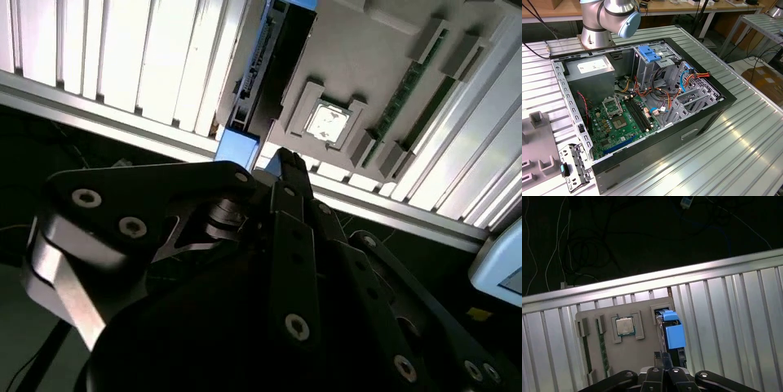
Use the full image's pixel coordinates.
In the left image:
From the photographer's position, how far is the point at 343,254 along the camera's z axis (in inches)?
3.87

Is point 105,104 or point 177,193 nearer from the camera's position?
point 177,193

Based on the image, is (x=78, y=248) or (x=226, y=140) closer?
(x=78, y=248)

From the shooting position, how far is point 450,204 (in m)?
0.39

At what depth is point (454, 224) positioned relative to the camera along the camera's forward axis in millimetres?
402

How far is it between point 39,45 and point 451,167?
17.36 inches

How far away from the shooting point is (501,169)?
358mm

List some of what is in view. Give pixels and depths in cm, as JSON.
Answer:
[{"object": "disk", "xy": [272, 73], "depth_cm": 16.3}]

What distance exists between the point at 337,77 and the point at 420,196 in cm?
17.9

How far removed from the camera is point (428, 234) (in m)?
0.41

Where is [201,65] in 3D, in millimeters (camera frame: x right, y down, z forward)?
(-56, -124, 309)

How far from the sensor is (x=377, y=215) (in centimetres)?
39.5

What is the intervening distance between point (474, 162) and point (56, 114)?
17.89 inches

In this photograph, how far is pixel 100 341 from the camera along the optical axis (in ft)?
0.18

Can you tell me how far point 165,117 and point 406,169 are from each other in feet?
0.84

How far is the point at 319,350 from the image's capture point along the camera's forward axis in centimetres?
6.3

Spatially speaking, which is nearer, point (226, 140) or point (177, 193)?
point (177, 193)

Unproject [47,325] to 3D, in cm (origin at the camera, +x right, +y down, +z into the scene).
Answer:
(-94.6, 58.4, 142.1)
